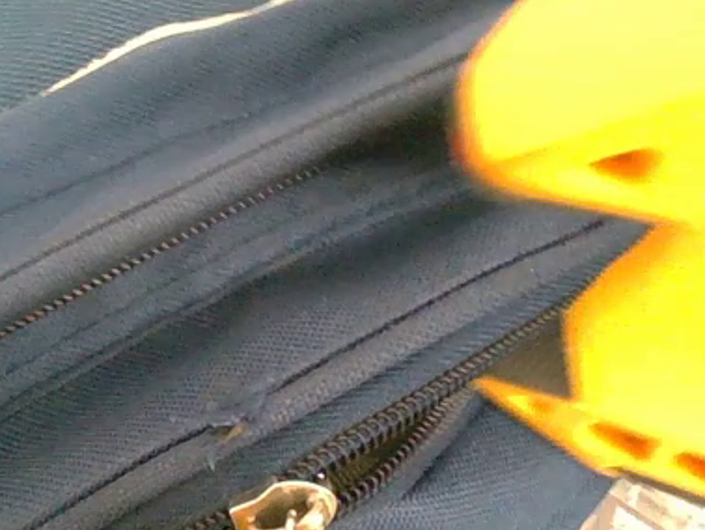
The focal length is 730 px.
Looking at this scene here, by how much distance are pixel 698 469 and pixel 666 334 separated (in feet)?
0.064

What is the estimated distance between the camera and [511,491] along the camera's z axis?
0.120m

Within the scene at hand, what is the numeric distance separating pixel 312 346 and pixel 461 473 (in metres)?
0.039

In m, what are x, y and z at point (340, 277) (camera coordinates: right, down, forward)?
(-0.002, 0.002, 0.102)

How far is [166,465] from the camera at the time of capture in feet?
0.297

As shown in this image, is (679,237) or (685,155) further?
(679,237)

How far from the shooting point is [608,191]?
63mm

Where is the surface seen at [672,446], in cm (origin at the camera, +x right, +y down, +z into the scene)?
(4.4, 2.5, 10.4)

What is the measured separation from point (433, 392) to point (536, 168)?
4.5cm

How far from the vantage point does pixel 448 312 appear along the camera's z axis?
0.331 feet

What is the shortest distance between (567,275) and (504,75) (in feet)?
0.160

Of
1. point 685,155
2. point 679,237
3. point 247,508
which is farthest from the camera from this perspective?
point 679,237

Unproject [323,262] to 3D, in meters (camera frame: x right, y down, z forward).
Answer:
(-0.004, 0.000, 0.102)

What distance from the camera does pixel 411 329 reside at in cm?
9.9

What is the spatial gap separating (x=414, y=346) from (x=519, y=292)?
0.057ft

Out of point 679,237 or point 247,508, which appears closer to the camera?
point 247,508

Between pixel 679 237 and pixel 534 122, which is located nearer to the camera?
pixel 534 122

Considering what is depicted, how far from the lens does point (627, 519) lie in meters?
0.294

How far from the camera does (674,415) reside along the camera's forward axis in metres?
0.104

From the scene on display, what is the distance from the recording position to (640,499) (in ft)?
0.988

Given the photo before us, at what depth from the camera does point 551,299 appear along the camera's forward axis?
0.347ft

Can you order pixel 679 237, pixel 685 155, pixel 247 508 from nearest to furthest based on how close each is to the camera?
pixel 685 155 < pixel 247 508 < pixel 679 237

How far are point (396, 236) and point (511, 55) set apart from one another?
0.143 ft
